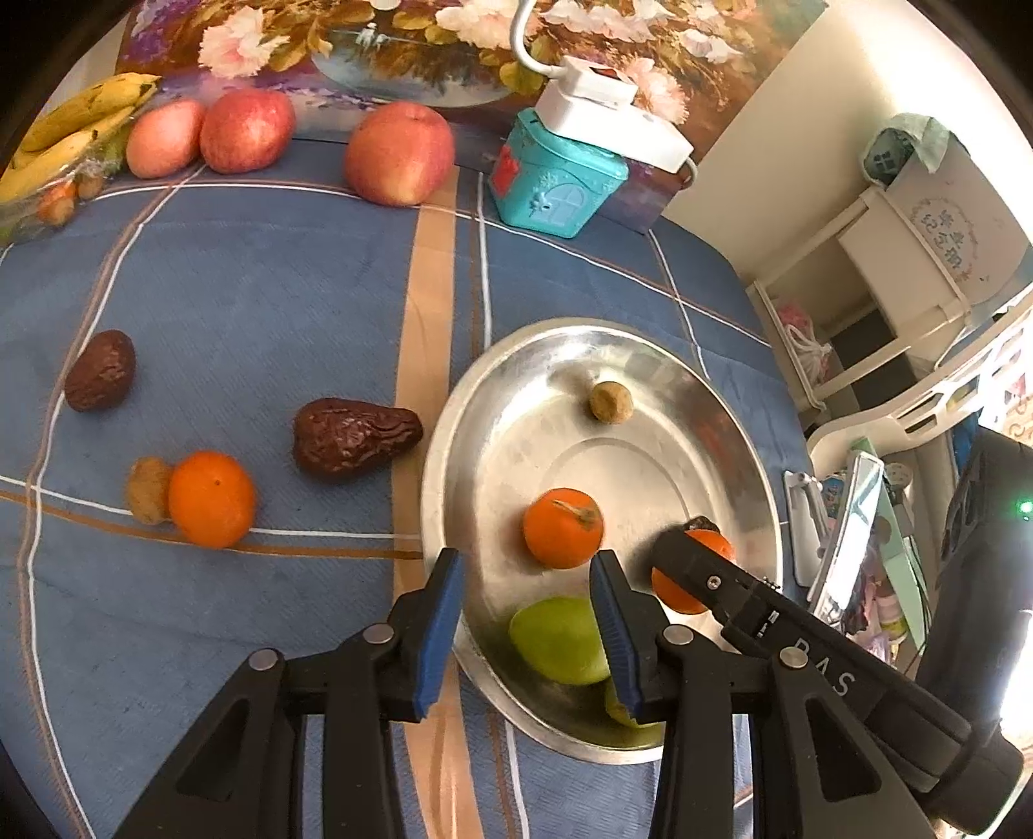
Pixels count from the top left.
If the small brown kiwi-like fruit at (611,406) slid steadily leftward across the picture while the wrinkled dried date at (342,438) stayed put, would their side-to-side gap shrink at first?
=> Yes
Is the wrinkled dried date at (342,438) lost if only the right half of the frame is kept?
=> Yes
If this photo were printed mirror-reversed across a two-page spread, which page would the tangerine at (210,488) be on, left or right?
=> Right
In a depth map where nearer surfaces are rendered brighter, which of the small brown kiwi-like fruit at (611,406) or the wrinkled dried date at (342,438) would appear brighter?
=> The wrinkled dried date
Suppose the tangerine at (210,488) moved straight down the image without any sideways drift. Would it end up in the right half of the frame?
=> No
